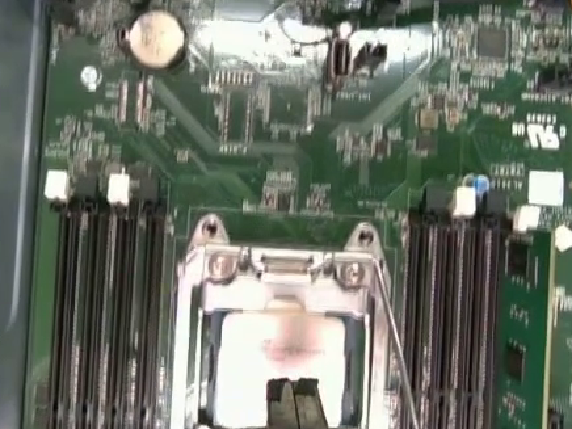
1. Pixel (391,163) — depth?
0.193 meters
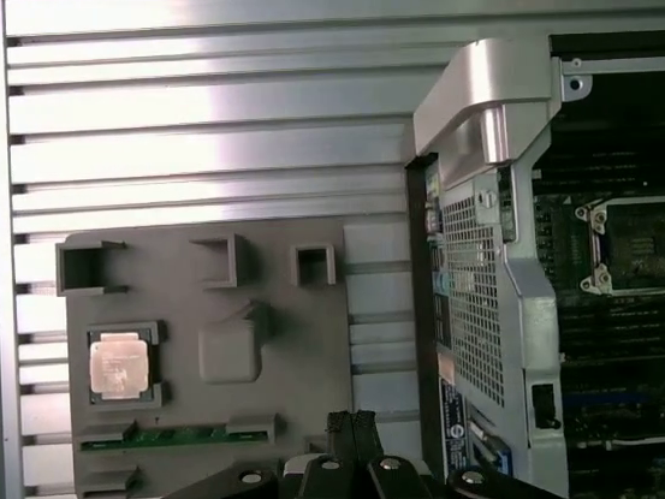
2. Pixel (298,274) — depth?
0.337 meters
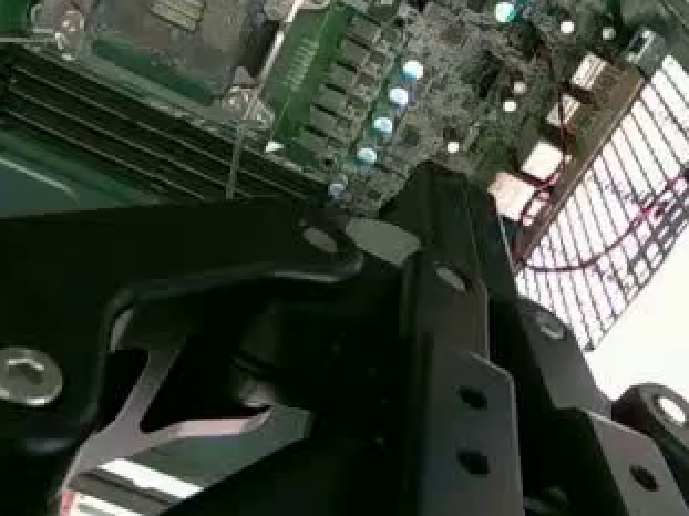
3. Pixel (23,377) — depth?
0.074 meters
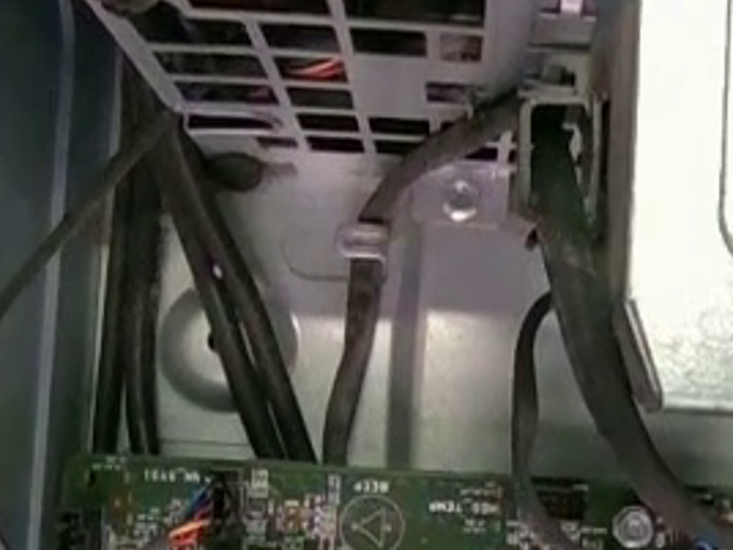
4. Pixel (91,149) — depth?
0.221 meters
